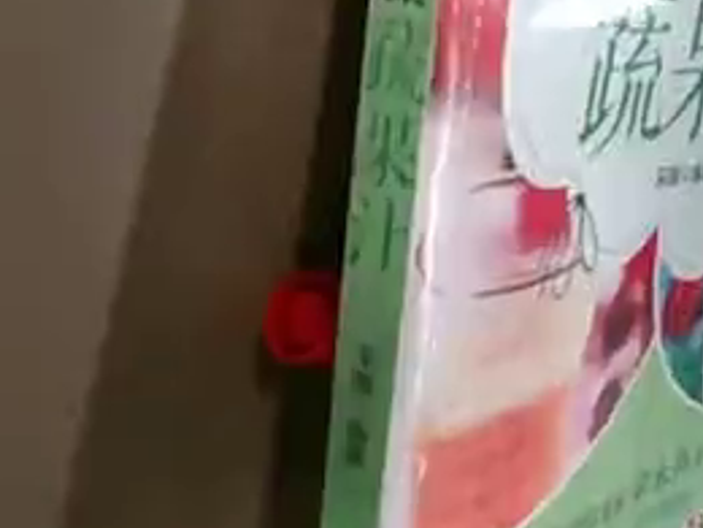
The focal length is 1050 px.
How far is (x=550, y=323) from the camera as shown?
0.185 meters

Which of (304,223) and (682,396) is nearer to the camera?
(304,223)

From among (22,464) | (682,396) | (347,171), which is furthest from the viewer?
(682,396)

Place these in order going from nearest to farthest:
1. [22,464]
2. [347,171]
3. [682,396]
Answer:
[22,464], [347,171], [682,396]

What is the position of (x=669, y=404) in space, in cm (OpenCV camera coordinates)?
(7.1, 3.1, 23.0)

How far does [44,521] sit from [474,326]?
0.235 ft

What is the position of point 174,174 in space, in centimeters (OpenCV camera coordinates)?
(-2.5, -1.3, 15.2)

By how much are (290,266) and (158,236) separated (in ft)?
0.089

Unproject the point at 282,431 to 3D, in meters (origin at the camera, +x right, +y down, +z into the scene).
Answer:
(-0.012, 0.030, 0.190)

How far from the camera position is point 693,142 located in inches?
8.18

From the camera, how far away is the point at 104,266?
150mm

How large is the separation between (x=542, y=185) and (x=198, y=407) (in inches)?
2.63

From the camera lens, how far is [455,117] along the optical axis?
152 millimetres

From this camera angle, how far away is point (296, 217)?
17.1 centimetres

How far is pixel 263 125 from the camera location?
15.9cm

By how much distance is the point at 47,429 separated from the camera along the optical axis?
0.154 metres

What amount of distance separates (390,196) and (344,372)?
29 millimetres

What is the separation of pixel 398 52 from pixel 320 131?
0.025 meters

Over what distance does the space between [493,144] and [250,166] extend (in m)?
0.037

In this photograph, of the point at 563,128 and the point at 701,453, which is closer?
the point at 563,128

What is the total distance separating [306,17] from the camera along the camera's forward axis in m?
0.156

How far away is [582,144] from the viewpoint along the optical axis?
0.583 ft
